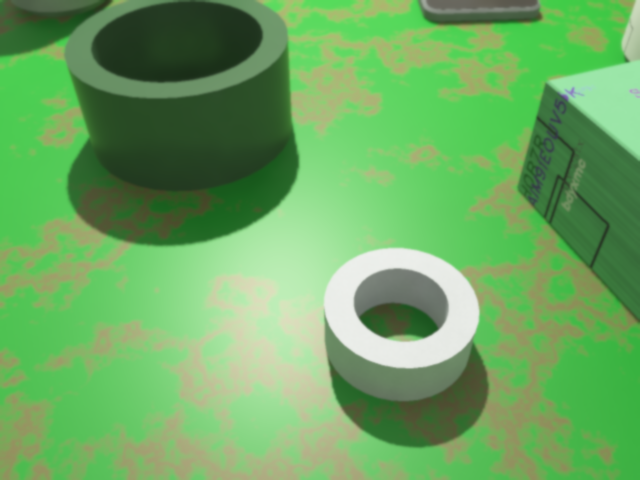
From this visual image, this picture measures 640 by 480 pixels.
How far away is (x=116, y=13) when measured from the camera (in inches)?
12.04

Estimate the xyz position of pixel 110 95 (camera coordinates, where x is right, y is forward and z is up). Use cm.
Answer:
(-8.4, 25.7, 5.8)

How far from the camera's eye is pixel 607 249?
239 mm

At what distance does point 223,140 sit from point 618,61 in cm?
23.6

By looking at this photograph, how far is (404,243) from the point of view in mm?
262

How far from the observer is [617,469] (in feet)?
0.635

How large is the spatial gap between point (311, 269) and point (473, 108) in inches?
5.48

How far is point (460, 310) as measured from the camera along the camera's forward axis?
21.3cm

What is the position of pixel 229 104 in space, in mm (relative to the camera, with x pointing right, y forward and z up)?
(-37, 264, 56)

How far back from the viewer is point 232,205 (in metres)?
0.280

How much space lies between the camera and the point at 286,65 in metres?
0.288

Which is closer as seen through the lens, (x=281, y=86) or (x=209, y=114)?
(x=209, y=114)

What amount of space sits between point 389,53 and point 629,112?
0.170 m

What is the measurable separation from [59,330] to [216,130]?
0.100m

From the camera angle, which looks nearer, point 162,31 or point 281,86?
point 281,86

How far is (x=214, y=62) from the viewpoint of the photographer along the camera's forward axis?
338 mm

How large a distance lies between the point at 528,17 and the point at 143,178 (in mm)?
262

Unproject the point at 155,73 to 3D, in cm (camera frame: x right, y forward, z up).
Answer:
(-8.6, 33.5, 8.7)

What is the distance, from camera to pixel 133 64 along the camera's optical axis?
323mm

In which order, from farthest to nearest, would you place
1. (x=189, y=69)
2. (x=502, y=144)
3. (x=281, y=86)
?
1. (x=189, y=69)
2. (x=502, y=144)
3. (x=281, y=86)

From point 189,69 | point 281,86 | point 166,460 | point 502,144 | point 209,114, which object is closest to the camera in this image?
point 166,460

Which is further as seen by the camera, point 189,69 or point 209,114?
point 189,69

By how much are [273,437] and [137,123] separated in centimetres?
13.9
